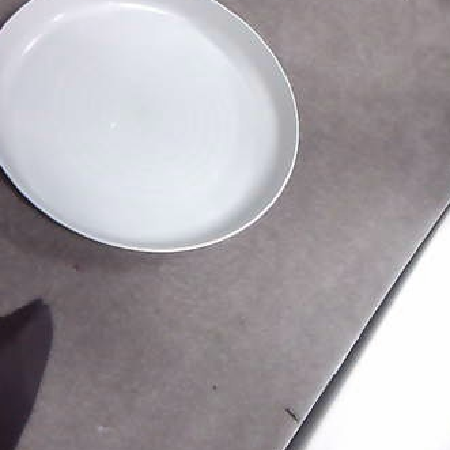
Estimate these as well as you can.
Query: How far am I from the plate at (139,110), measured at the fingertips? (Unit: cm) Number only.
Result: 27.8
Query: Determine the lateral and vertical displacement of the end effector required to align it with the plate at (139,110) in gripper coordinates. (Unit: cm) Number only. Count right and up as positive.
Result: -8.9, -3.0
